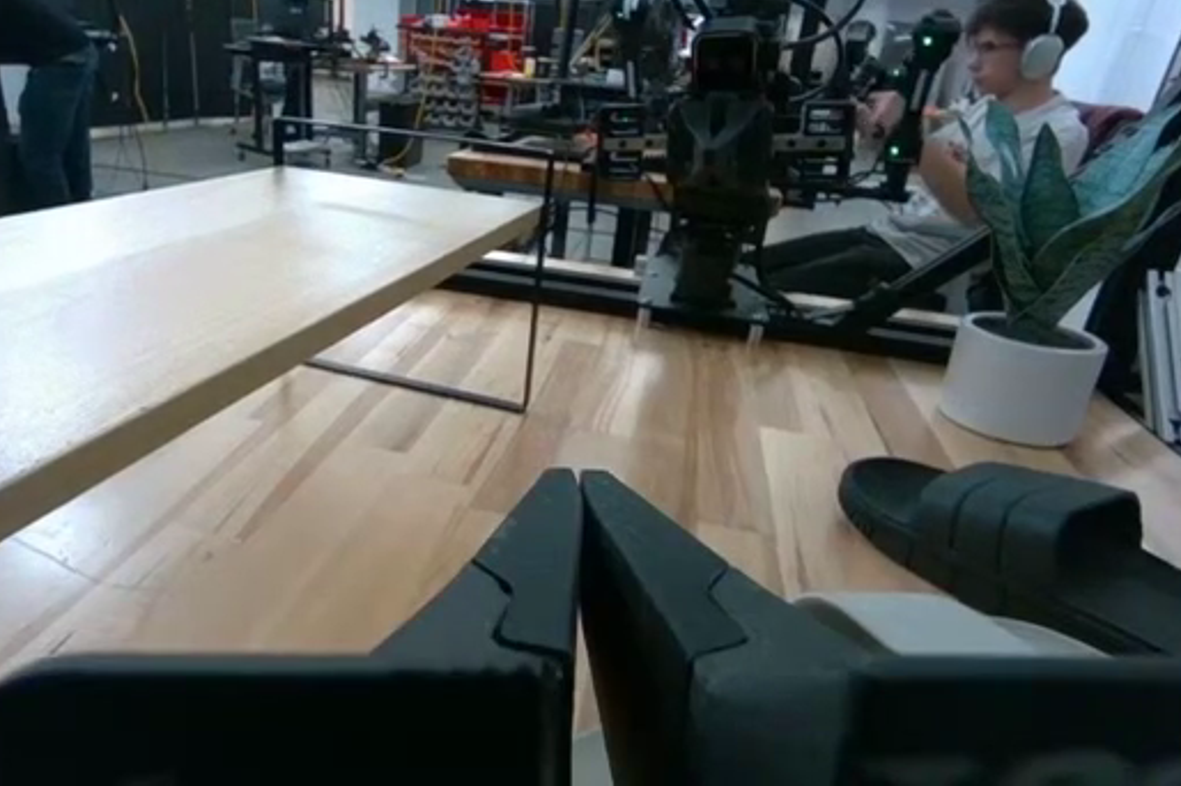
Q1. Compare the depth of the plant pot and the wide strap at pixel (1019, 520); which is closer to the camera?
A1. The wide strap is closer to the camera.

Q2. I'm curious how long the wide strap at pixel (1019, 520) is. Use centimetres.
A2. Roughly 10.5 cm.

